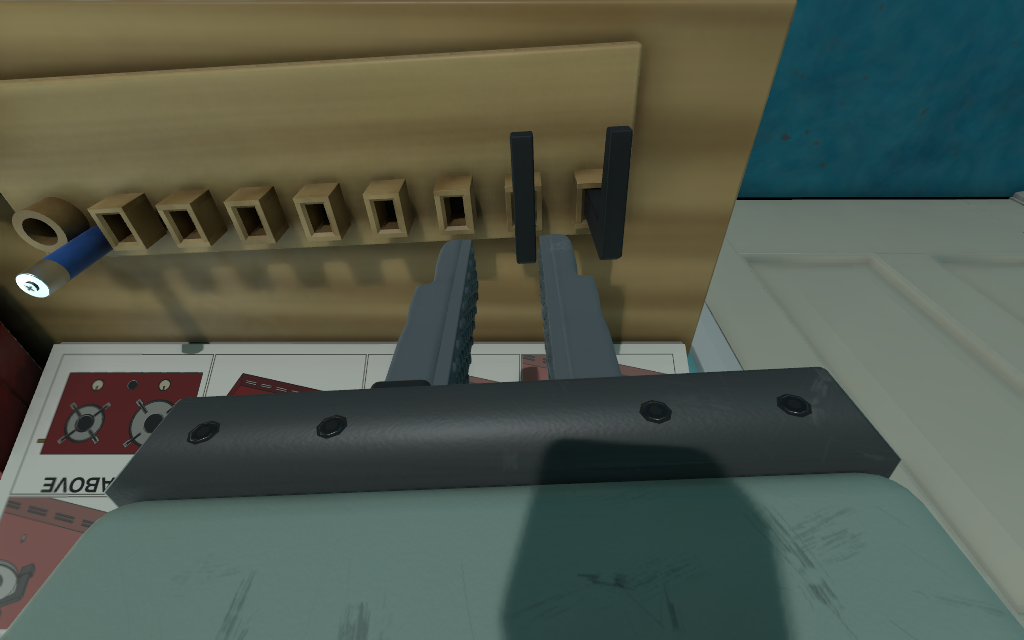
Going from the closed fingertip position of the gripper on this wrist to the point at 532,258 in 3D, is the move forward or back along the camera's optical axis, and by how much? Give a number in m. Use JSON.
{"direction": "forward", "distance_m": 0.022}

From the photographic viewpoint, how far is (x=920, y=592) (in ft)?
0.156

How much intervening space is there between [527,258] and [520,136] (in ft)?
0.152

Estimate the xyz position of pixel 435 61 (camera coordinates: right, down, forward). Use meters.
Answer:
(-0.033, -0.113, 0.203)

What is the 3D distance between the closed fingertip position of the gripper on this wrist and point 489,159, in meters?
0.089

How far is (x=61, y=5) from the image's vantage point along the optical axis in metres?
0.199

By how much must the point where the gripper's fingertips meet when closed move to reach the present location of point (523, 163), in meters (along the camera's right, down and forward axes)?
(0.006, -0.035, 0.001)

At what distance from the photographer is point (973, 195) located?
1.004 metres

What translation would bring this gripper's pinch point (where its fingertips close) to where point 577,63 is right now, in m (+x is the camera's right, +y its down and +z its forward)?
(0.030, -0.092, 0.041)

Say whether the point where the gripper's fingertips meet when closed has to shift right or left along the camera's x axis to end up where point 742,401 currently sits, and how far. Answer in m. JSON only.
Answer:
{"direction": "right", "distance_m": 0.037}

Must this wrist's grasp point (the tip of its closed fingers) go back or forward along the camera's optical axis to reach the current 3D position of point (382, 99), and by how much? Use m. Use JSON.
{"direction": "forward", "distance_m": 0.050}

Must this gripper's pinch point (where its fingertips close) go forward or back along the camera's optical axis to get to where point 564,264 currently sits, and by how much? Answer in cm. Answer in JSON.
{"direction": "back", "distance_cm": 2.5}

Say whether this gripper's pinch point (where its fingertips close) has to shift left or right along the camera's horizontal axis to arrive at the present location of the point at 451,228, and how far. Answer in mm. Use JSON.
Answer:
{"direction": "left", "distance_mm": 29}

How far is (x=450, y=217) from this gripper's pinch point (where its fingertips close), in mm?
91

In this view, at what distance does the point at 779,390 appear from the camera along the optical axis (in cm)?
7.3

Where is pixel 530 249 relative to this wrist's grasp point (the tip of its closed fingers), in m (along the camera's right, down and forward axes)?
(0.009, -0.008, 0.020)

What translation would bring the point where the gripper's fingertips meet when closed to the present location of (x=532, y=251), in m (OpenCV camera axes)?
(0.010, -0.007, 0.020)

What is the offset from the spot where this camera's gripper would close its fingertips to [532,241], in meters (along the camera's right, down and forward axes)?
(0.010, -0.010, 0.018)
